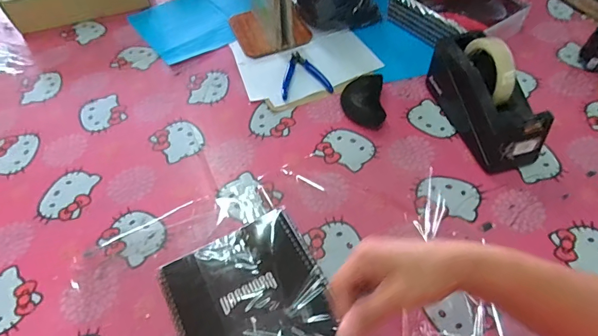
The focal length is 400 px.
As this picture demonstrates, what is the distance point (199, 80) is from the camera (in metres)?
0.702

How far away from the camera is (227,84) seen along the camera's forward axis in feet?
2.279

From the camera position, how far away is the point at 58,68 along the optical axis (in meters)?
0.741

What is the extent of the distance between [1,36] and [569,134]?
1054mm

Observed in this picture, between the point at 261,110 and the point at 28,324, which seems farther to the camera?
the point at 261,110

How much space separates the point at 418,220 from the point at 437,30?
1.247ft

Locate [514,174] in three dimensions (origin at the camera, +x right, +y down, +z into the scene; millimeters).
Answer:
(301, 10, 551)

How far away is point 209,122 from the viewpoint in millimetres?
642

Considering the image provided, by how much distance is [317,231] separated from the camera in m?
0.518

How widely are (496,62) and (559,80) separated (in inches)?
8.62

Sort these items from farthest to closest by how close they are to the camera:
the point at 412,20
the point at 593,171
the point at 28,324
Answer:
the point at 412,20, the point at 593,171, the point at 28,324

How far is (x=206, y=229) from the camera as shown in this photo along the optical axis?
0.522m

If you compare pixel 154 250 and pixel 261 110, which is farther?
pixel 261 110

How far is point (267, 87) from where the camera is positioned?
679 mm

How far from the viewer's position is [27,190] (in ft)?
1.877

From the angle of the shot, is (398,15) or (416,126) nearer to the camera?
(416,126)

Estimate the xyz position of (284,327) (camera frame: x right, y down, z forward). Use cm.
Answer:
(-1.4, 15.8, 39.2)

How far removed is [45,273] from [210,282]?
0.237 metres

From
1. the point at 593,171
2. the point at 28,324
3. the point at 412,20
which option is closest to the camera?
the point at 28,324

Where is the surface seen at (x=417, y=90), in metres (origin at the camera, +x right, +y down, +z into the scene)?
(0.198, -0.130, 0.662)

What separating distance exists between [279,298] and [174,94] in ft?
1.397

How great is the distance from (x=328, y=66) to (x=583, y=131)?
1.352 feet

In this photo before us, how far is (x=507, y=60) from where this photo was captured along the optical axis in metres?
0.521
